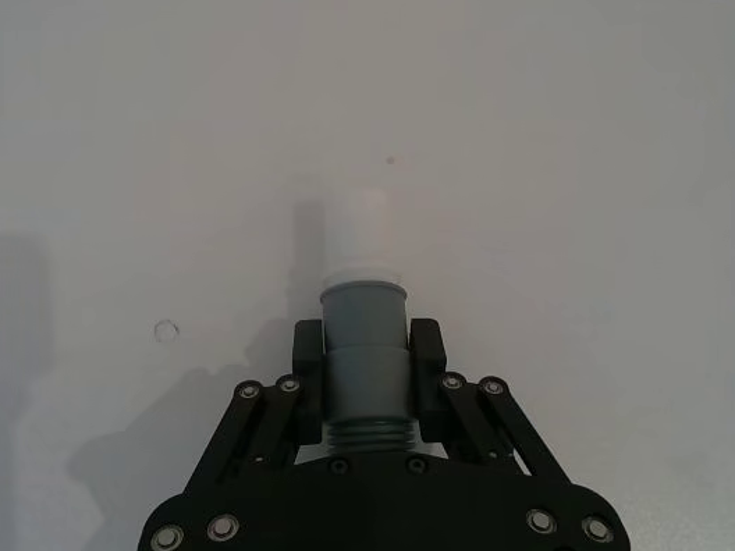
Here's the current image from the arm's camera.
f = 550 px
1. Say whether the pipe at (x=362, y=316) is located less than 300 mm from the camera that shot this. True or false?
true
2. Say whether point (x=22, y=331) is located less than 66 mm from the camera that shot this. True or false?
false
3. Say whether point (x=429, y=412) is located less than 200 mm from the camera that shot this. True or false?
true
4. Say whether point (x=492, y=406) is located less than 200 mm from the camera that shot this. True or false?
true
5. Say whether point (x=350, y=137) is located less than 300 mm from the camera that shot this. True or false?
true
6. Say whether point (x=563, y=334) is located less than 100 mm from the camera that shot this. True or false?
false
